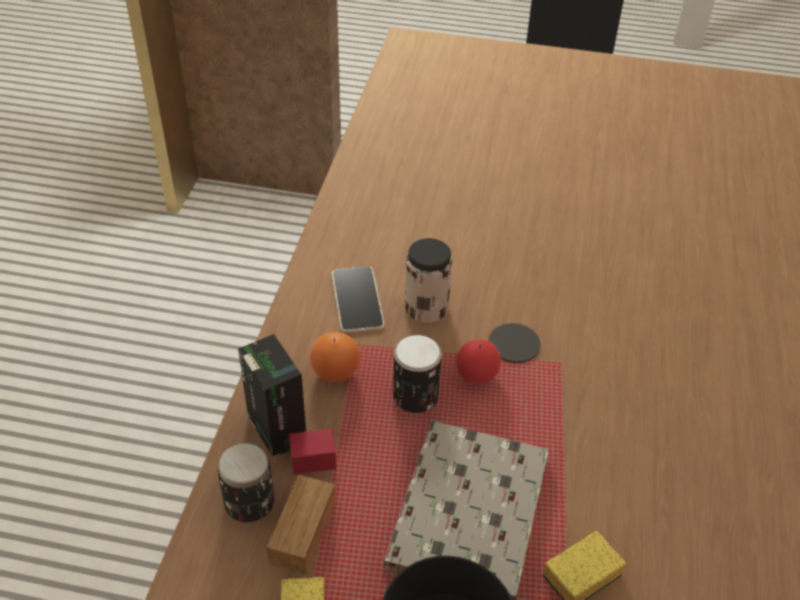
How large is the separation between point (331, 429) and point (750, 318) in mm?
781

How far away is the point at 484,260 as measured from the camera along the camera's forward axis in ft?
5.823

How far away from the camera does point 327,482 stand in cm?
136.8

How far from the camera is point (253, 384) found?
138.4 cm

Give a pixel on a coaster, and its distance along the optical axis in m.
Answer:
(515, 342), 1.624 m

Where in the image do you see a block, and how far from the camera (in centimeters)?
[312, 451], 140.7 centimeters

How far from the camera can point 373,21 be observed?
4187 millimetres

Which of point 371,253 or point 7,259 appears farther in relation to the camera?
point 7,259

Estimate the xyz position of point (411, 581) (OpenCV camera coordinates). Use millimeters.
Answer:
(15, 369, 1248)

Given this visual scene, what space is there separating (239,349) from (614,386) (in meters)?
0.617

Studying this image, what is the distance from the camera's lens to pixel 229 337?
2.843m

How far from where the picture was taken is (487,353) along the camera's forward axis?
152.3cm

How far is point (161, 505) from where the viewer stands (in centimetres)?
242.9

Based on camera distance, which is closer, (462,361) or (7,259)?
(462,361)

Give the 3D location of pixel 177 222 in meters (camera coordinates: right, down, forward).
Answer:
(-0.750, -0.261, 3.208)

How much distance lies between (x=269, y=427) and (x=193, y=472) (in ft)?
3.908

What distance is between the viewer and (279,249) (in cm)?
312.3

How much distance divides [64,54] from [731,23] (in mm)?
2891

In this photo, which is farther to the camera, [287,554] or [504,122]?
[504,122]
